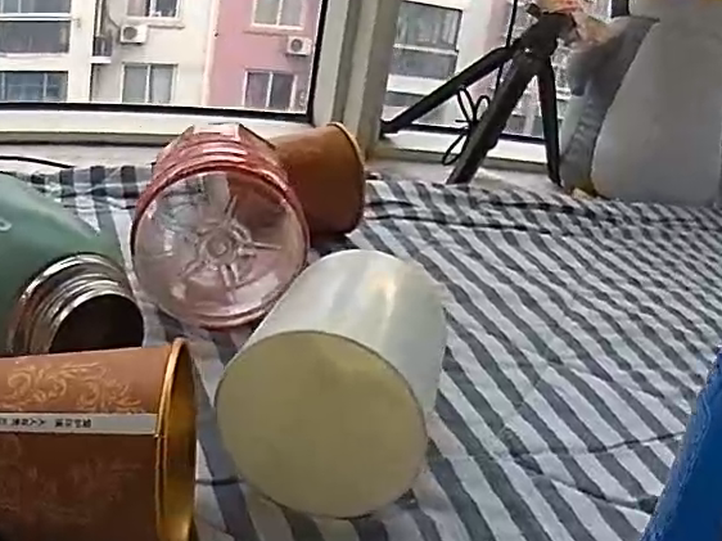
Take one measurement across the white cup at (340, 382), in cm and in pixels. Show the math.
Actual size ~ 6.8 cm
Edges: (228, 363), (433, 398)
Apparent size = sqrt((433 - 228)**2 + (398 - 363)**2) = 208 px
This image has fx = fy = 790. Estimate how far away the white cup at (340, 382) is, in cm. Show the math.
Depth = focal length * actual size / apparent size = 790 * 6.8 / 208 = 25.8 cm
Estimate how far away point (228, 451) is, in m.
0.275
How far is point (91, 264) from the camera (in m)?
0.293
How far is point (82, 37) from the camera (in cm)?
64.4
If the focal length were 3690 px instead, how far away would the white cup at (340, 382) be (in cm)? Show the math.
Depth = focal length * actual size / apparent size = 3690 * 6.8 / 208 = 120.6 cm
